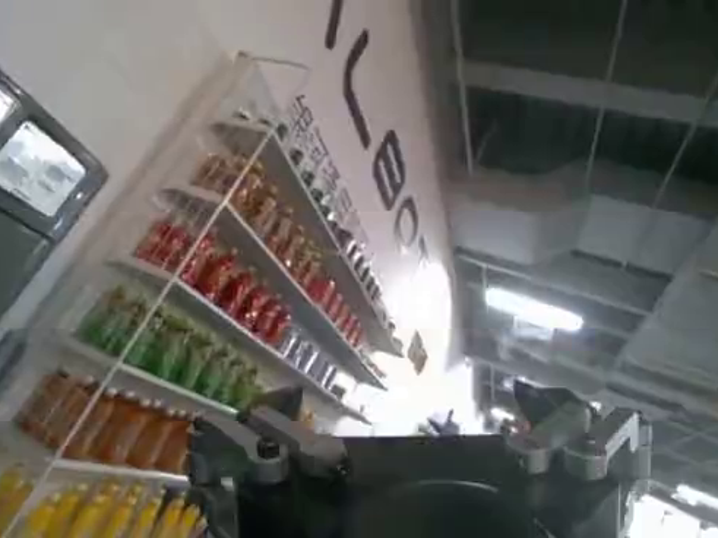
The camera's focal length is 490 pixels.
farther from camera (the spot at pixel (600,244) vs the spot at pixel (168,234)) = spot at pixel (600,244)
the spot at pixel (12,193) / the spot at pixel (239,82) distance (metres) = 1.45
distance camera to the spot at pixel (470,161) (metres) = 4.54
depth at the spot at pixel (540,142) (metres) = 4.85
